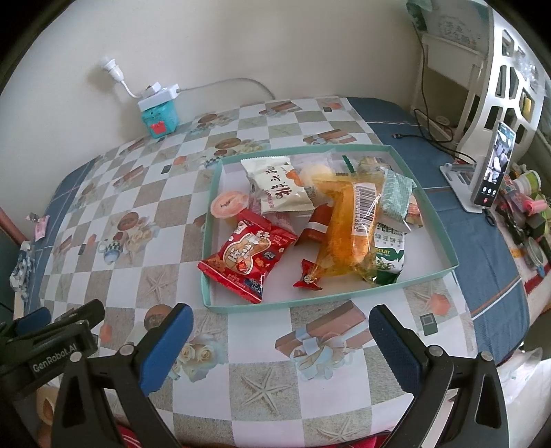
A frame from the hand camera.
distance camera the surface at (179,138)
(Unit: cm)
~42.9 cm
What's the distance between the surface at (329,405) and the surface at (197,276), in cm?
~20.4 cm
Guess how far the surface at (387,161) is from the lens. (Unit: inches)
~12.2 in
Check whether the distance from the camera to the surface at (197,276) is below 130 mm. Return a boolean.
false
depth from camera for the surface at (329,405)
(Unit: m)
~0.150 m
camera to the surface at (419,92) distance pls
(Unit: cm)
~40.7 cm
